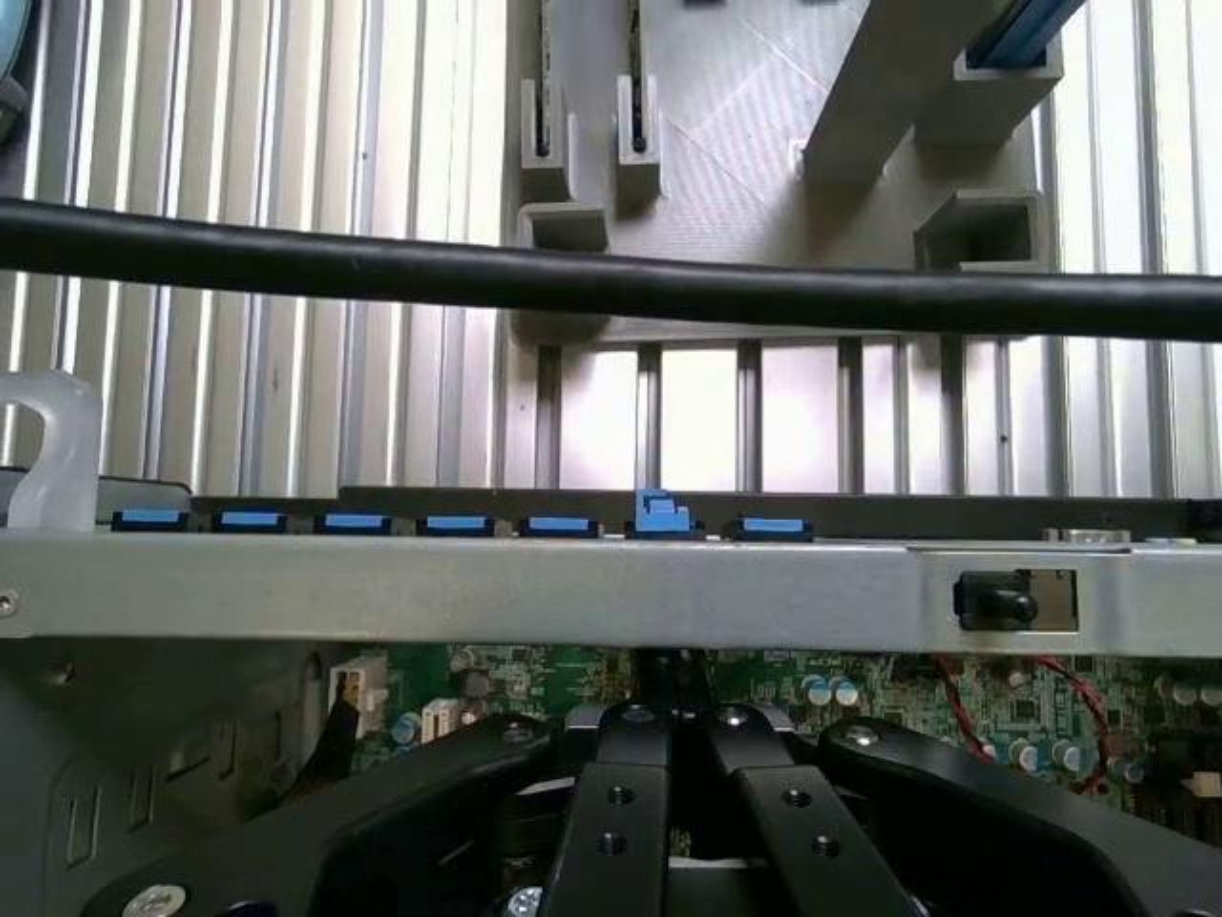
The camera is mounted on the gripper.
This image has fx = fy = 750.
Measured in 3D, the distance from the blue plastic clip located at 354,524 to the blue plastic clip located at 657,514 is 0.059 meters.
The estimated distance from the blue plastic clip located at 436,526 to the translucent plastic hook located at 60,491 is 0.081 meters.
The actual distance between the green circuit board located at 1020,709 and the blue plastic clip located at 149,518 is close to 0.271 meters.
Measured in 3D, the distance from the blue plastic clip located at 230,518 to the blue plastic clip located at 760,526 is 0.101 meters.
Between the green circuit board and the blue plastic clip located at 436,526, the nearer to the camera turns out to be the blue plastic clip.
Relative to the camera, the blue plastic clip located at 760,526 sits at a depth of 0.140 meters.
